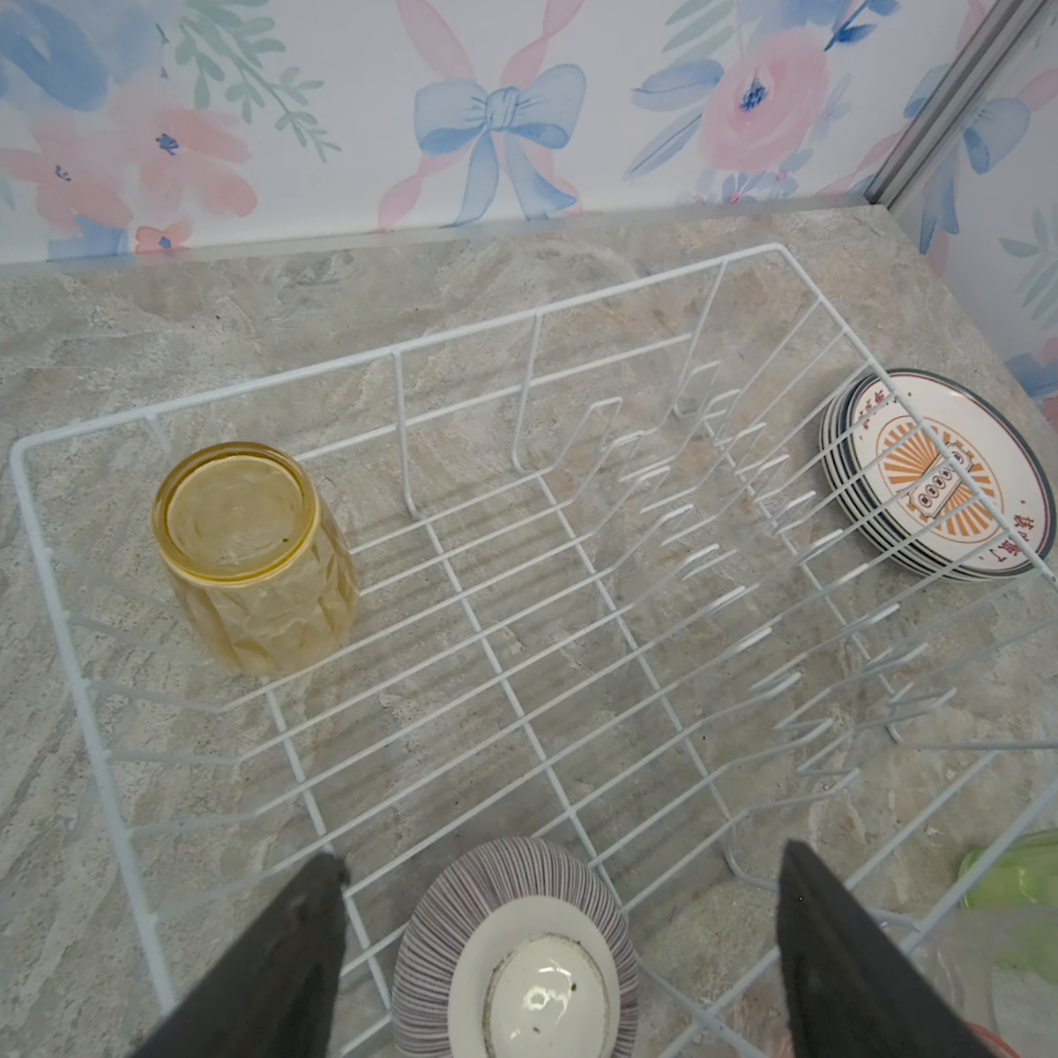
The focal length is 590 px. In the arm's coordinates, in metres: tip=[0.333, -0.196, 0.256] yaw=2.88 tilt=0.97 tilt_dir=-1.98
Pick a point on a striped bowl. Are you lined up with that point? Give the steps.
Striped bowl: at (512, 927)
Spot straight below the gripper: (449, 886)
Gap right in the image ≈ 0.024 m
Gap up in the image ≈ -0.014 m
Image right, in the arm's axes = (cos(yaw), sin(yaw)) = (cos(2.88), sin(2.88)) = (-0.966, 0.259)
Image up, in the arm's axes = (-sin(yaw), cos(yaw)) = (-0.259, -0.966)
Move = gap right × image right + gap up × image up = 0.024 × (-0.966, 0.259) + (-0.014) × (-0.259, -0.966) = (-0.020, 0.020) m
Target = tip + move = (0.333, -0.196) + (-0.020, 0.020) = (0.313, -0.176) m
Distance to move = √((-0.020)² + 0.020²) = 0.028 m
Lined up (within 0.02 m)? 0.028 ≥ 0.02, so no
